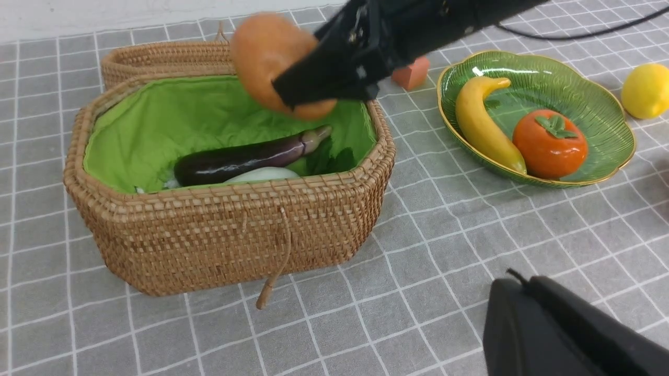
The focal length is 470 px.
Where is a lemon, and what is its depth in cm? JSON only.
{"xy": [645, 90], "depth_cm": 67.7}
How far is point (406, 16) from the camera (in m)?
0.311
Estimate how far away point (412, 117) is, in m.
0.662
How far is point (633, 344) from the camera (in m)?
0.087
